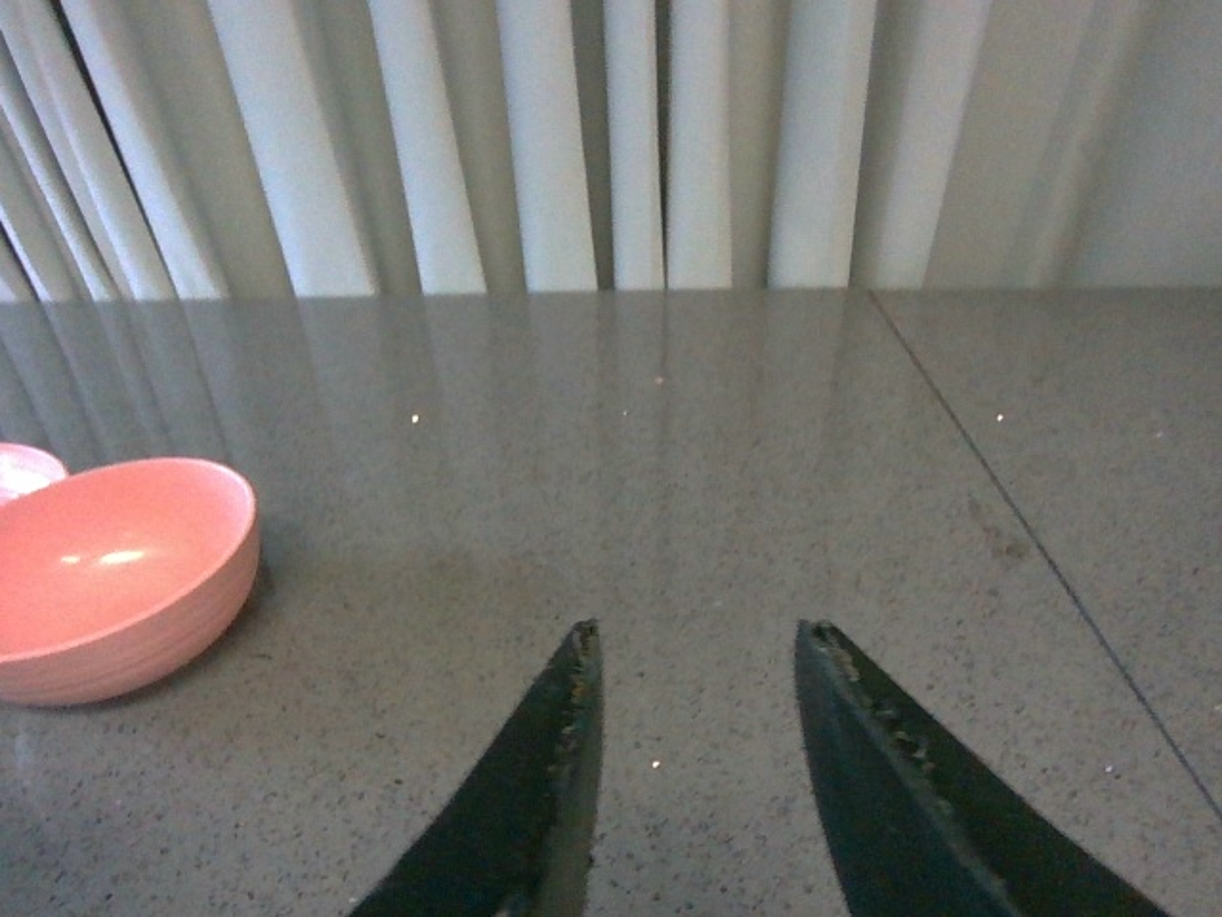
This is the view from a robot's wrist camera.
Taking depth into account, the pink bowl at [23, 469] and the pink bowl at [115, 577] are 12.5 centimetres apart.
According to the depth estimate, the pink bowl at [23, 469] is 43.4 centimetres from the camera.
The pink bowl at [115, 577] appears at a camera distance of 37.2 centimetres.
